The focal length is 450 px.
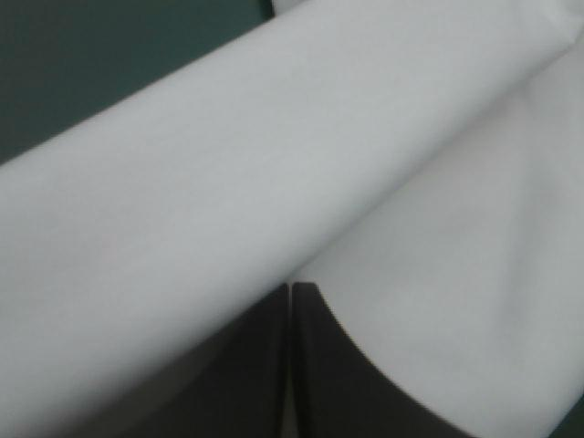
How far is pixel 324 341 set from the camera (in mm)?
86

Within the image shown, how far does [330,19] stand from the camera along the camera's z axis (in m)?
0.121

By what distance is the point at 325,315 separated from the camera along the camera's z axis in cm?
9.7

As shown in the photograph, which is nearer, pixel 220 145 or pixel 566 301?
pixel 220 145

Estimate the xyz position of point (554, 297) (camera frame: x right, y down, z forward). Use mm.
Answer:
(93, 35, 159)

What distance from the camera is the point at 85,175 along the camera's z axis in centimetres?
9.3

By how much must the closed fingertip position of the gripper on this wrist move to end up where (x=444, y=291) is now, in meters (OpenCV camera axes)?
(0.049, -0.001, 0.027)

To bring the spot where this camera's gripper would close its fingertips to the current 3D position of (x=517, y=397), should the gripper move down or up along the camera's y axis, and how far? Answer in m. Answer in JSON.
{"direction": "down", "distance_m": 0.034}

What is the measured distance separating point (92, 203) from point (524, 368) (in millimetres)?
143

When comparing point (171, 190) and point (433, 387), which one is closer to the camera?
point (171, 190)

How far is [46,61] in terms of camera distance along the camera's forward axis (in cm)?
12.3

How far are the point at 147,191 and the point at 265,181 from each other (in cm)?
2.5

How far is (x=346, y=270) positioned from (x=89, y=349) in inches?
3.03

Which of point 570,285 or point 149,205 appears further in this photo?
point 570,285

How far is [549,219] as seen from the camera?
165 millimetres

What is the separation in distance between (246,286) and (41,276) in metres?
0.040

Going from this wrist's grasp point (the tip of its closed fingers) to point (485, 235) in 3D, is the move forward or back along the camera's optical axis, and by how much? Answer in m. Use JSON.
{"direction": "forward", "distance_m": 0.035}

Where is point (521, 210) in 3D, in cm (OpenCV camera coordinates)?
(8.3, 0.5, 16.1)

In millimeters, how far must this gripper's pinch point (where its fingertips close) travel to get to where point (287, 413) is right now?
27

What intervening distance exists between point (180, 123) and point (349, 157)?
4.1 cm

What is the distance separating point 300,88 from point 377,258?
61 mm

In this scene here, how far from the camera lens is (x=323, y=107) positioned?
4.37 inches

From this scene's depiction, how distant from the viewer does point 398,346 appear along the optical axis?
0.139 m

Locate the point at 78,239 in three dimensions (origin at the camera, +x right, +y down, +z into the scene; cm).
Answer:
(-4.1, 0.8, 8.9)

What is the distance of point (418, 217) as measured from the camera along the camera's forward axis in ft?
0.487
